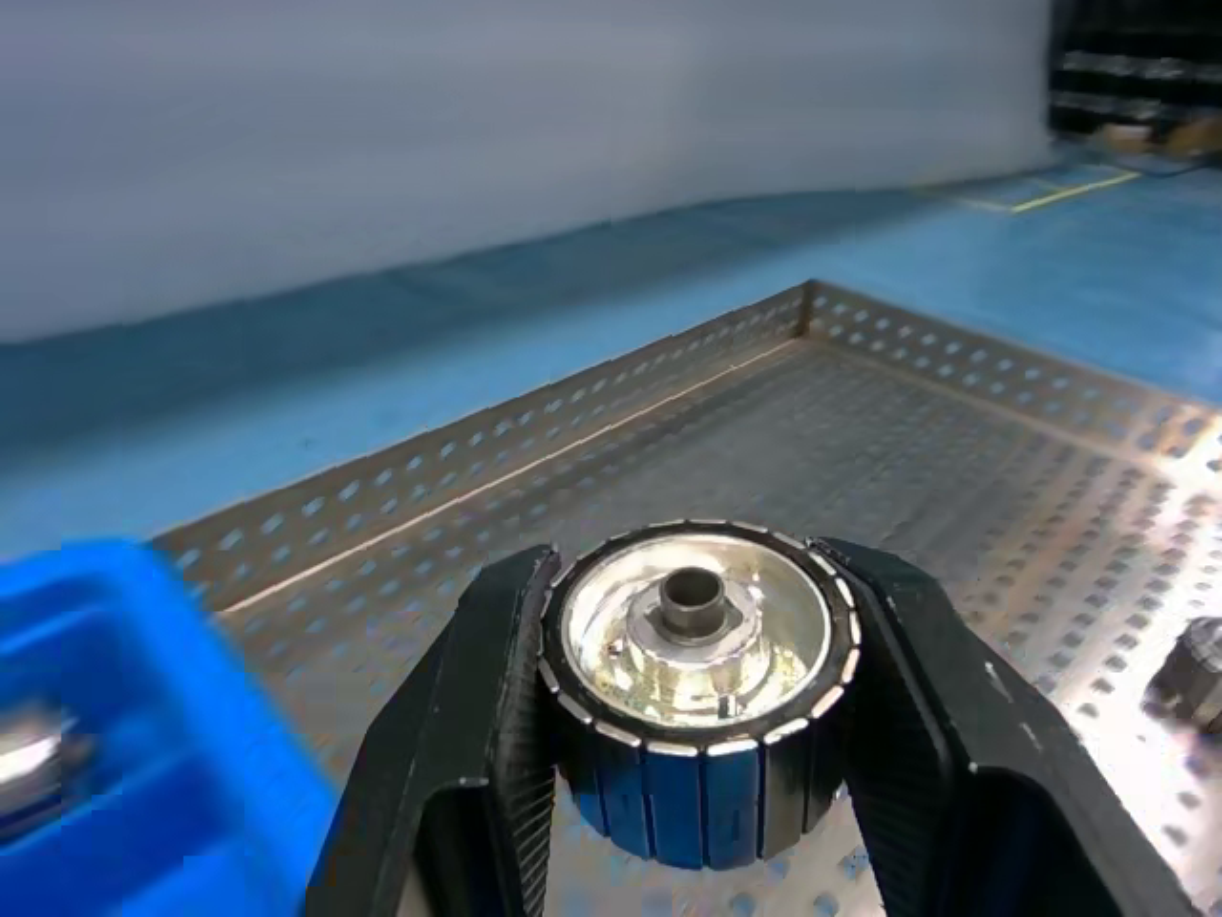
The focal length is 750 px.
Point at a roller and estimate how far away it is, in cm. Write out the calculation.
Pixel: (692, 640)
Endpoints: (700, 522), (700, 868)
Span in the image = 868 - 522 = 346 px
Real span ~ 3.9 cm
Distance = focal length * real span / span in the image = 750 * 3.9 / 346 = 8.5 cm
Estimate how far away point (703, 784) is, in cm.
7.0
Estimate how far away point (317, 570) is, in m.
0.288
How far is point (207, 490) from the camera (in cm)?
32.7
